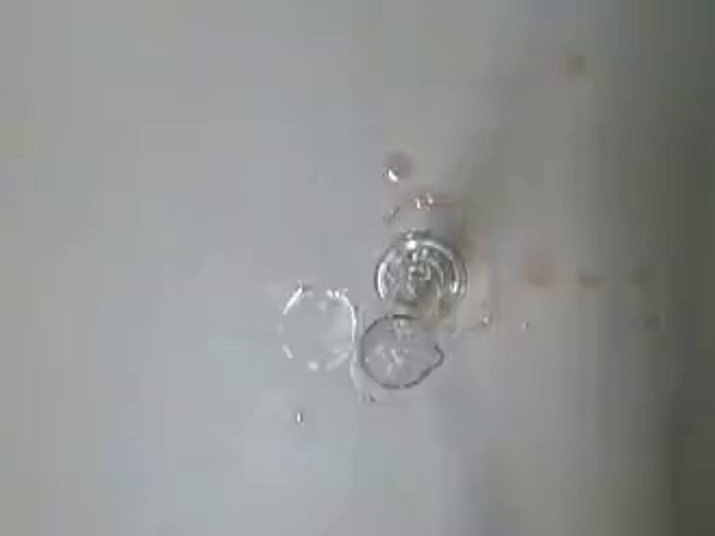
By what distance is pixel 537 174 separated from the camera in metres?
0.553

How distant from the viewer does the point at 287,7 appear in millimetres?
558

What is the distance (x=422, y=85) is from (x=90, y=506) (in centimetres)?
38.4

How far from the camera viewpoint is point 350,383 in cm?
58.1

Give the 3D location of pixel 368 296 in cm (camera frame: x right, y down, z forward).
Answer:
(0.7, 2.0, 57.3)

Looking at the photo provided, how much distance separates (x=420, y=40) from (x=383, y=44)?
23mm

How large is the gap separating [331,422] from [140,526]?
6.65 inches

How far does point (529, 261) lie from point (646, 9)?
167 mm

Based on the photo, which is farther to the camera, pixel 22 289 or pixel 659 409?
pixel 22 289

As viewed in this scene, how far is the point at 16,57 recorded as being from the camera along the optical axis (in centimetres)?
58.0

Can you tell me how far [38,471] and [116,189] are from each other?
0.220 m

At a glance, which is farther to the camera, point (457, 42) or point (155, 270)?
point (155, 270)

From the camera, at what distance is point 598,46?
0.541m

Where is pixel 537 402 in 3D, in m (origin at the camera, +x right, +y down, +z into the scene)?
(0.123, 0.092, 0.569)

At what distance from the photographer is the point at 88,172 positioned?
0.584 meters

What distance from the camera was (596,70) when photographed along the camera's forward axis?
21.37 inches

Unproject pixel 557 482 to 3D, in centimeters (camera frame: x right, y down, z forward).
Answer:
(13.9, 15.0, 57.3)

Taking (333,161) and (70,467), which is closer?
(333,161)

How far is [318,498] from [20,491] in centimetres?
22.8

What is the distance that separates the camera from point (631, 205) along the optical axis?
549mm

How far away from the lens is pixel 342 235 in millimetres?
571
